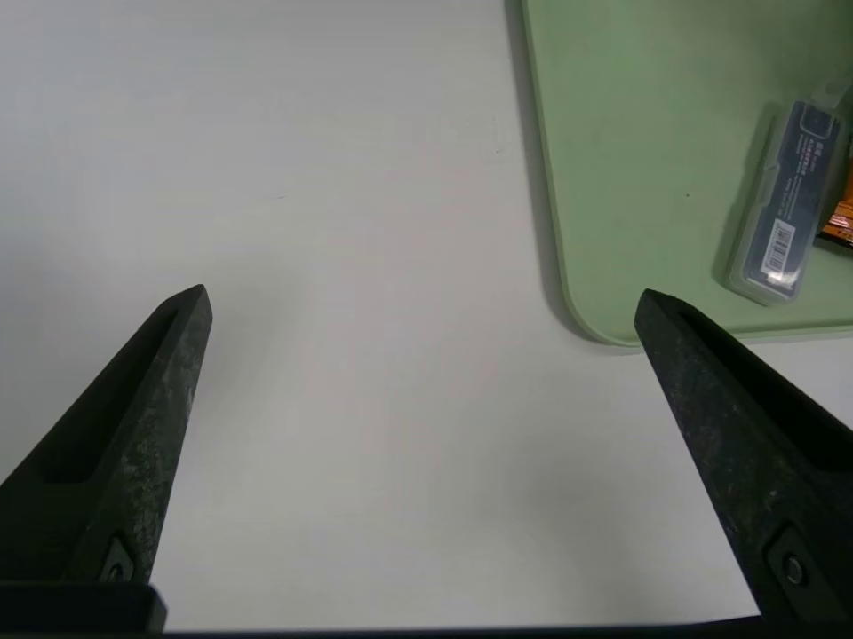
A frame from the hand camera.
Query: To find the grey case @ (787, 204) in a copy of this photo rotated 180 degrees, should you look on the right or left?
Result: left
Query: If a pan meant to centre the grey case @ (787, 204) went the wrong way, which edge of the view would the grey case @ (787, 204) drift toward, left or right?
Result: right
